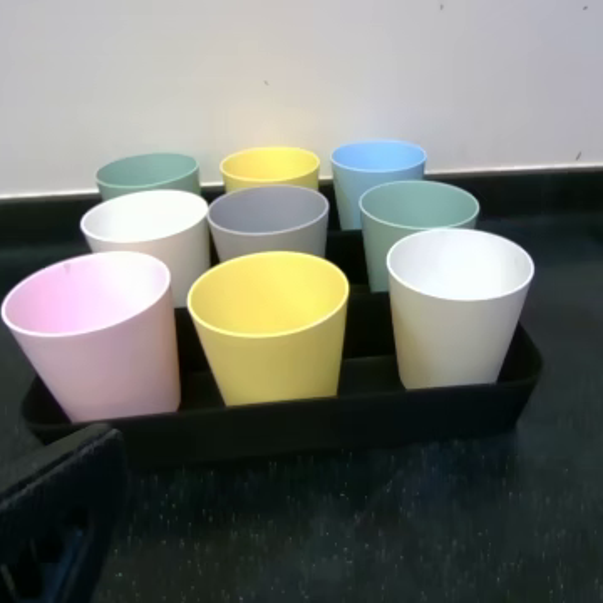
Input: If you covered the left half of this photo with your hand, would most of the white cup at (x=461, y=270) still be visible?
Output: Yes.
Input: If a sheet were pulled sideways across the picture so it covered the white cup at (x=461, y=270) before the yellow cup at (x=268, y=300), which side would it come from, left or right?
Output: Right.
